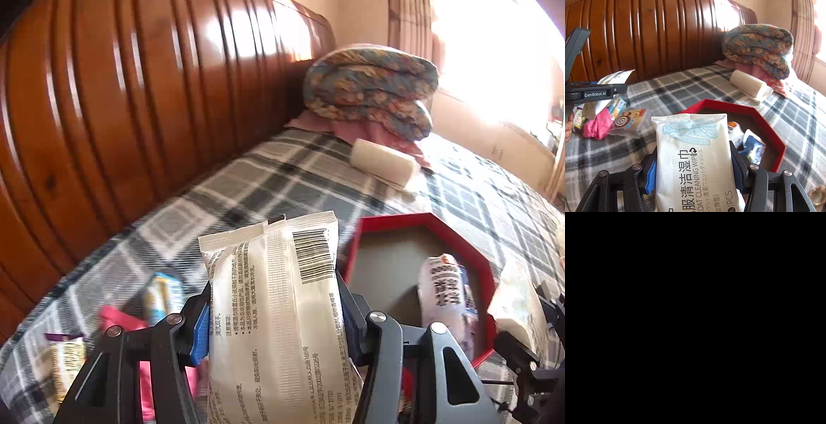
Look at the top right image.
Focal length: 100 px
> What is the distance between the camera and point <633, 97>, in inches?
About 13.0 inches from the camera.
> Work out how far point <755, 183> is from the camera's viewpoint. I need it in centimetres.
The camera is 4.7 centimetres from point <755, 183>.
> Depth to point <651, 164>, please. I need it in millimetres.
Roughly 70 millimetres from the viewpoint.
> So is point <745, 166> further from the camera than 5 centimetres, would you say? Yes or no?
Yes.
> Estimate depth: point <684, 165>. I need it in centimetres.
About 7.6 centimetres.
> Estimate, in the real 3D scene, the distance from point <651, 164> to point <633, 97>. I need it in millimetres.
335 millimetres or so.
